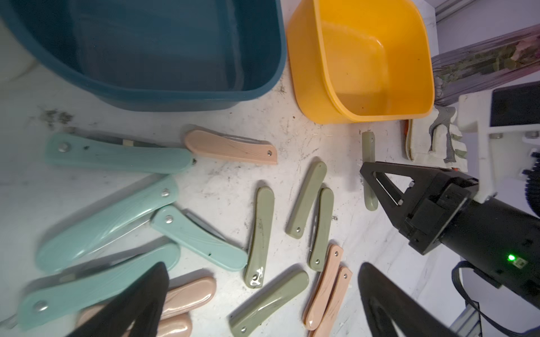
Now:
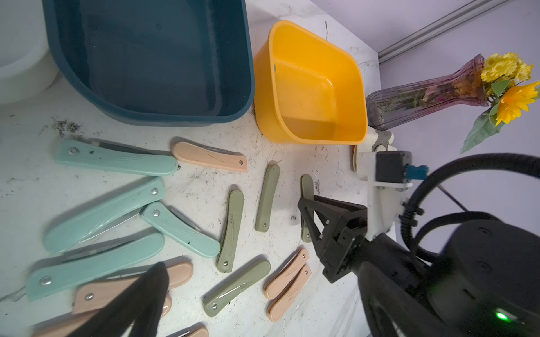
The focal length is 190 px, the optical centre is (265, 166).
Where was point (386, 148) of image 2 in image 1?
[447, 129]
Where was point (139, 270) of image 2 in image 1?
hidden
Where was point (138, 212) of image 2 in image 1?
[148, 218]
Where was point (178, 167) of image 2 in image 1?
[193, 161]
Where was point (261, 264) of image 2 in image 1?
[298, 277]
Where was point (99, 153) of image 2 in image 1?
[96, 148]
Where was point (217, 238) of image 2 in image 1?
[243, 247]
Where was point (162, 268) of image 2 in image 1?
on the gripper
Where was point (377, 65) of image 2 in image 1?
[433, 24]
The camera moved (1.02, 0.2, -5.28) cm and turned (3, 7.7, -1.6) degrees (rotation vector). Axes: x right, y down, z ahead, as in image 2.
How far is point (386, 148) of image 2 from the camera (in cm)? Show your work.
Same point in image 1: (447, 129)
Lens distortion: small
Without the rotation = (447, 129) rotated by (-3, -7.7, 1.6) degrees = (403, 147)
Shift in x = 403 - 386 = 17 px
Pixels from centre = 403 - 265 = 138 px
Depth = (focal length × move right - pixels from centre × move ahead) / shift = (190 × 1.02 - 138 × (-5.28)) / 17 = (193.8 - (-728.64)) / 17 = 922.44 / 17 = 54.3 cm
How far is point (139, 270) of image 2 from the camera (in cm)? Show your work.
Same point in image 1: hidden, so can't triangulate
Depth by eye ≈ 19.3 cm
